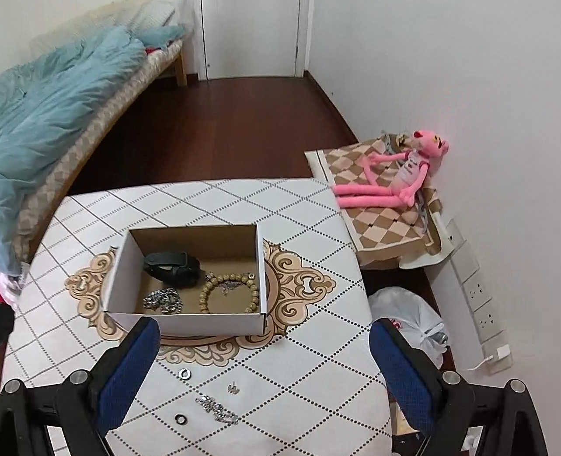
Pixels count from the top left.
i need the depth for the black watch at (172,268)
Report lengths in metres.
Around 0.327 m.
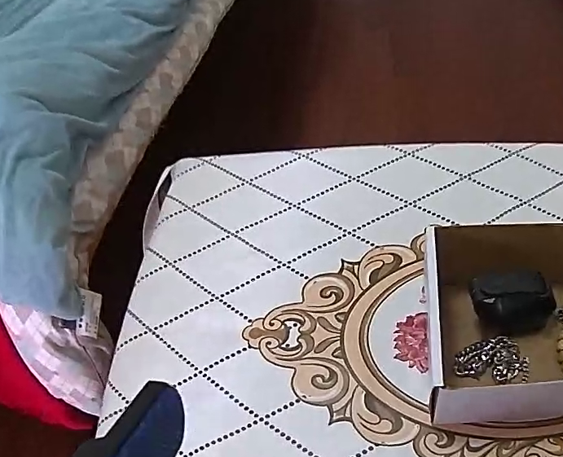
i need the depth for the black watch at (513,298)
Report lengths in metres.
Around 0.311 m.
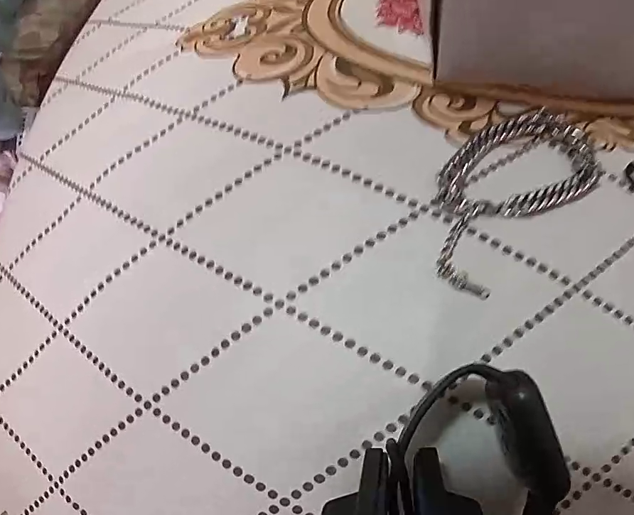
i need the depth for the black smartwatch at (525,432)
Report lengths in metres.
Around 0.095 m.
